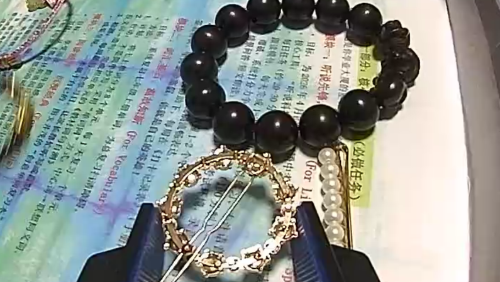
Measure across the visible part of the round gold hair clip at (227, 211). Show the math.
Physical span: about 3.9 cm
Endpoints: (226, 273), (230, 149)
Span in the image = sqrt((230 - 226)^2 + (273 - 149)^2) = 124 px
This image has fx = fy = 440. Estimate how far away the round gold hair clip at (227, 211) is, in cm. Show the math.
Depth = focal length * physical span / span in the image = 440 * 3.9 / 124 = 13.8 cm
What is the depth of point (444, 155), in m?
0.135
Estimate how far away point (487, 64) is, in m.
0.133
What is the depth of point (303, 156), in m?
0.144
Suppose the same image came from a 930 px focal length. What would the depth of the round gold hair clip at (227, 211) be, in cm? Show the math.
Depth = focal length * physical span / span in the image = 930 * 3.9 / 124 = 29.2 cm
